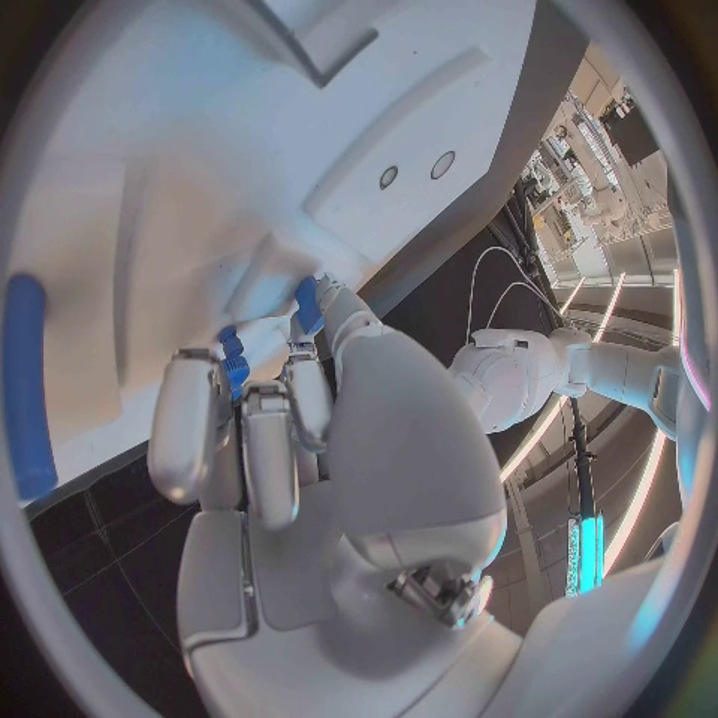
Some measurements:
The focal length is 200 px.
In this photo, of the point at x=455, y=219 and the point at x=394, y=232, the one closer to the camera is the point at x=394, y=232.
In this photo, of the point at x=368, y=289 and the point at x=317, y=244, the one closer to the camera is the point at x=317, y=244.
In this photo, of the point at x=386, y=277 and the point at x=207, y=269, the one closer to the camera is the point at x=207, y=269.
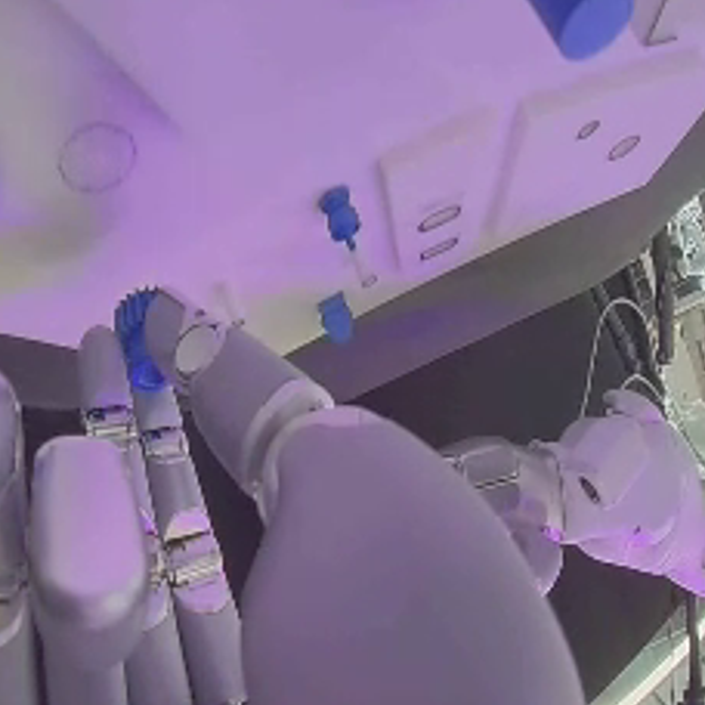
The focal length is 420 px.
In this photo, of the point at x=224, y=211 and the point at x=214, y=57, the one closer to the camera is the point at x=214, y=57.
In this photo, of the point at x=301, y=156 and the point at x=208, y=131, the one closer to the camera is the point at x=208, y=131.
In this photo, of the point at x=440, y=199 and the point at x=273, y=72, the one closer to the camera is the point at x=273, y=72.
